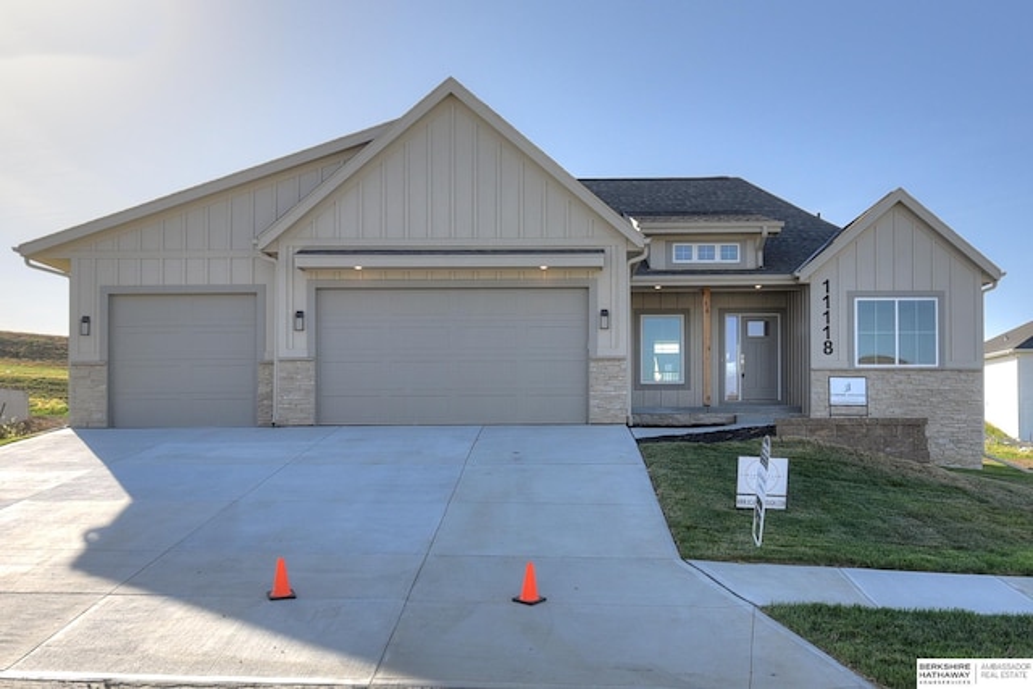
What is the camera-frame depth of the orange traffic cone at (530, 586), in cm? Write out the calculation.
Opposite edges: (529, 561), (529, 605)
Physical span across the view ≈ 35.1 cm
Span in pixels = 605 − 561 = 44 px
Focal length ≈ 760 px
Depth = focal length × physical span ÷ span in pixels = 760 × 35.1 ÷ 44 = 606.3 cm
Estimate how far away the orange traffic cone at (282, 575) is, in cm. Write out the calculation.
Opposite edges: (278, 557), (290, 599)
Physical span across the view ≈ 35.0 cm
Span in pixels = √((290 − 278)² + (599 − 557)²) = 44 px
Depth = focal length × physical span ÷ span in pixels = 760 × 35.0 ÷ 44 = 604.5 cm
